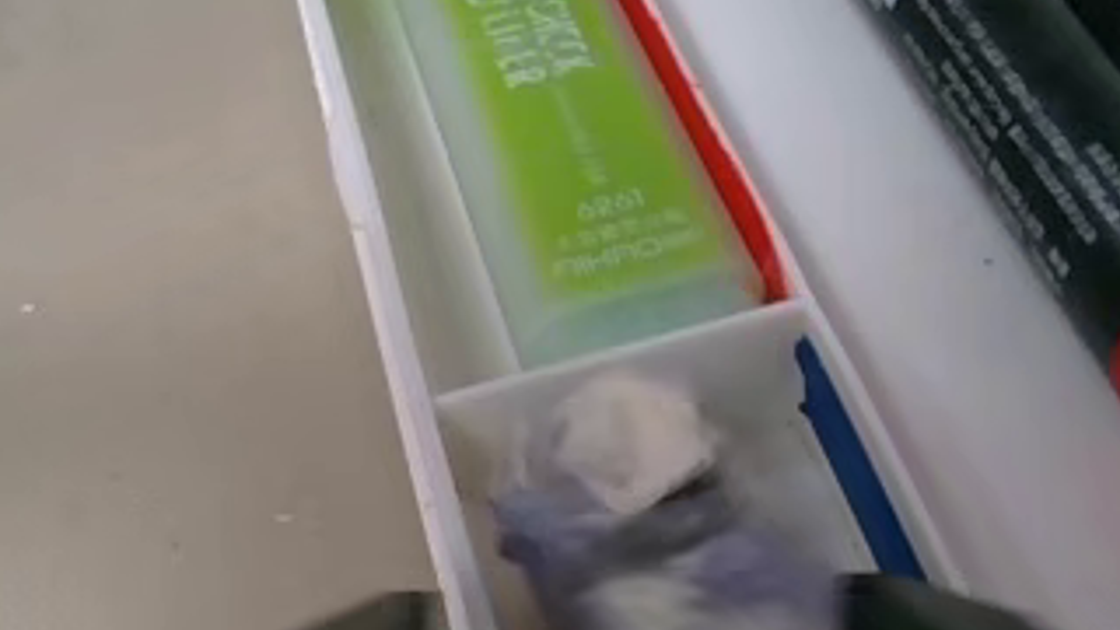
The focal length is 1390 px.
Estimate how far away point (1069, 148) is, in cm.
14.3
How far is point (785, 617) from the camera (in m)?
0.115
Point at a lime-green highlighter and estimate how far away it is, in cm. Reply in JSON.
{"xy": [600, 218], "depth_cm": 15.2}
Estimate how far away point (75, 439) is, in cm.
16.6
